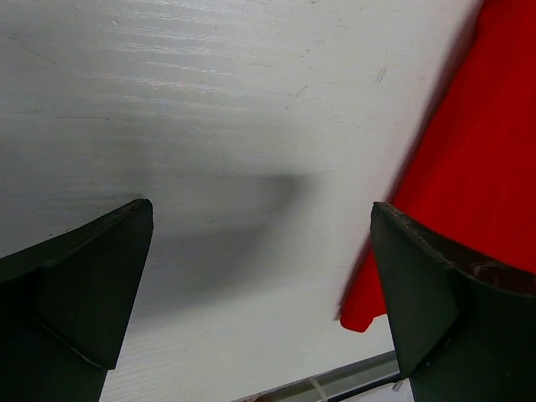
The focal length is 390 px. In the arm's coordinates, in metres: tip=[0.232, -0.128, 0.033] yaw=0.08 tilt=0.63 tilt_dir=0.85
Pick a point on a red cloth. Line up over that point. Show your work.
Red cloth: at (504, 172)
Spot straight below the gripper: (237, 184)
Offset right in the picture ≈ 0.168 m
Offset up in the picture ≈ -0.030 m (as if seen from straight overhead; perspective puts the point's pixel above the landing spot)
Picture right, in the arm's axes = (cos(yaw), sin(yaw)) = (cos(0.08), sin(0.08)) = (0.997, 0.080)
Picture up, in the arm's axes = (-sin(yaw), cos(yaw)) = (-0.080, 0.997)
Move = offset right × picture right + offset up × picture up = 0.168 × (0.997, 0.080) + (-0.030) × (-0.080, 0.997) = (0.170, -0.016) m
Target = tip + move = (0.232, -0.128) + (0.170, -0.016) = (0.402, -0.144) m
Distance to move = √(0.170² + (-0.016)²) = 0.171 m
Lined up before moving (within 0.02 m)? 0.171 ≥ 0.02, so no
